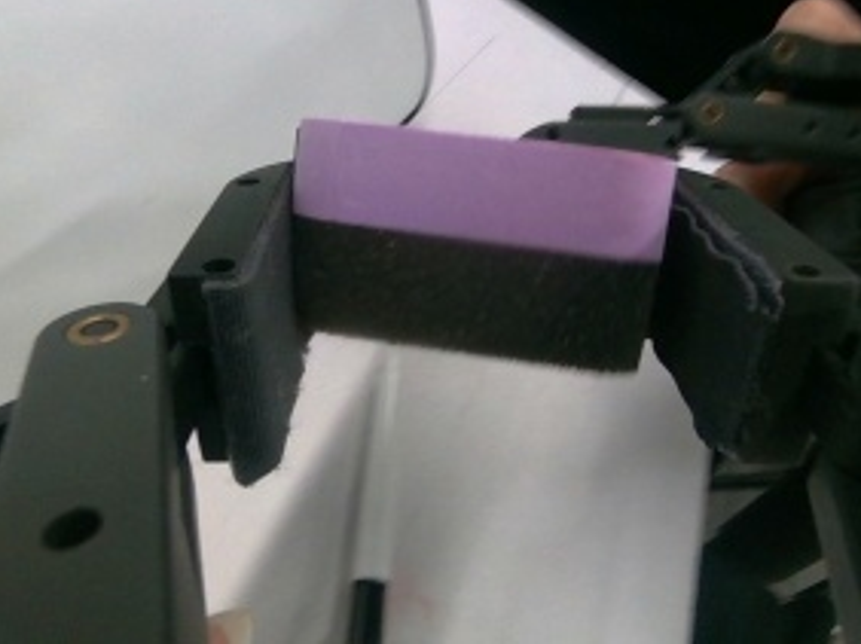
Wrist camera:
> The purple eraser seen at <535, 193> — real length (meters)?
0.056 m
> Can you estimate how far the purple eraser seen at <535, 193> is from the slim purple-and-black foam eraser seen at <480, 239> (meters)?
0.011 m
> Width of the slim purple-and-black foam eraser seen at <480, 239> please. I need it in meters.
0.034 m
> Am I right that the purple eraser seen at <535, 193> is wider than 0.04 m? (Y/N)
N
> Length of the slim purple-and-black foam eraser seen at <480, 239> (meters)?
0.055 m
